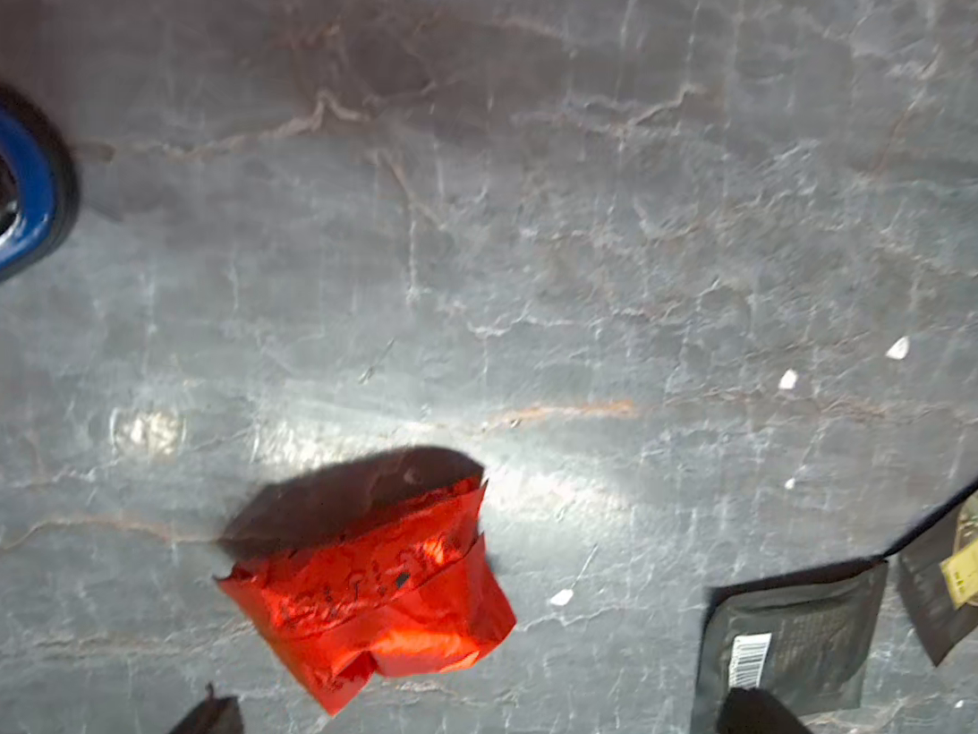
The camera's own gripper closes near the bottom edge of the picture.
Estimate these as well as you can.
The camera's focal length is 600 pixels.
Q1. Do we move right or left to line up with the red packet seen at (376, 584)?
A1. left

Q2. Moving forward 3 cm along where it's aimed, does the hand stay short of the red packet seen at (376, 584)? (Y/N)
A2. Y

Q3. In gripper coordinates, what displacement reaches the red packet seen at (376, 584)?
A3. 3.2 cm to the left, 4.0 cm down, 6.9 cm forward

